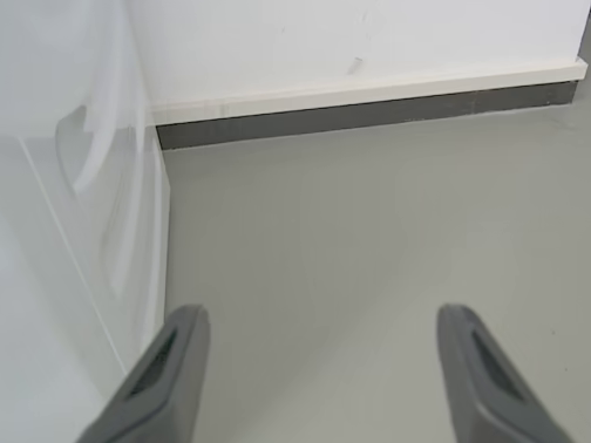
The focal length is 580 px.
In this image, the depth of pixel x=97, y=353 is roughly 0.397 meters.
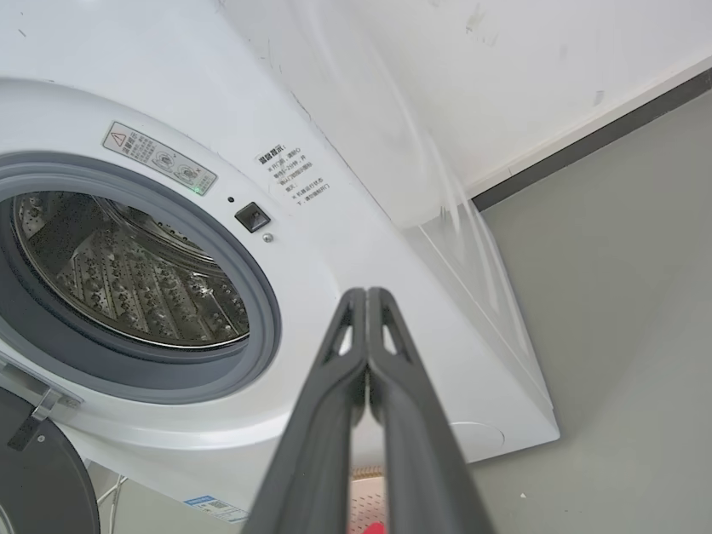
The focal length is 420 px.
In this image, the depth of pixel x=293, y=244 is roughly 0.369 meters.
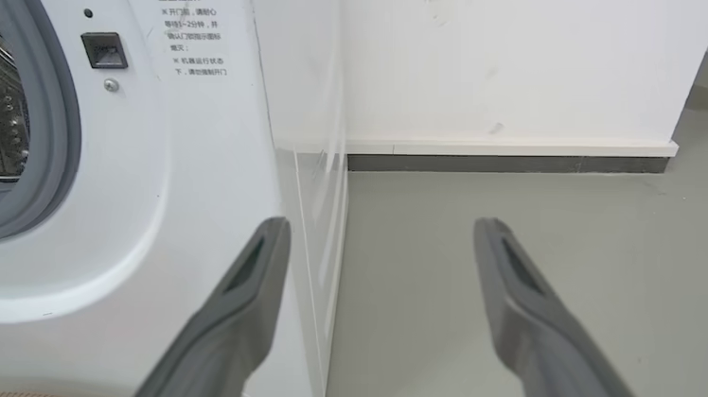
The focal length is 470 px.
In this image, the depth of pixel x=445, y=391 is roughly 0.613 meters.
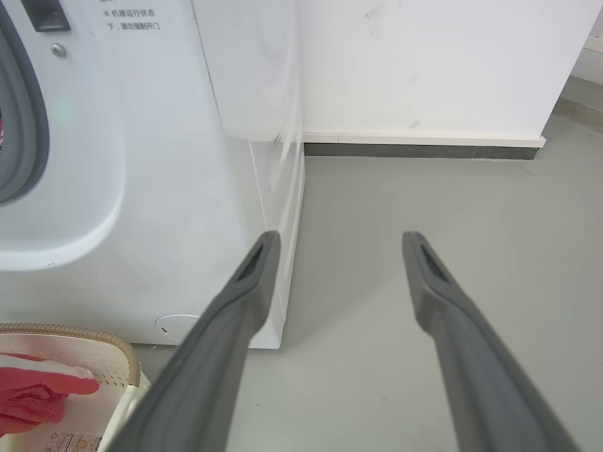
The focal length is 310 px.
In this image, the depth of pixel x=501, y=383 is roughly 0.058 meters.
